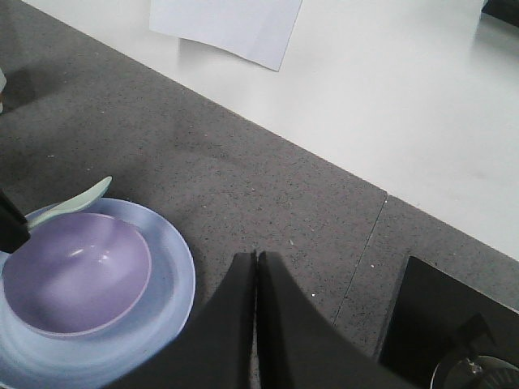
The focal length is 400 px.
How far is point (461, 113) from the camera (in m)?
0.527
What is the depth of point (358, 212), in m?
0.607
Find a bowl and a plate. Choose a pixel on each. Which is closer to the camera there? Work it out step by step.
Bowl: at (78, 275), depth ≈ 43.5 cm
Plate: at (36, 361), depth ≈ 37.0 cm
Depths: 37.0 < 43.5
Answer: plate
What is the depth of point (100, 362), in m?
0.376
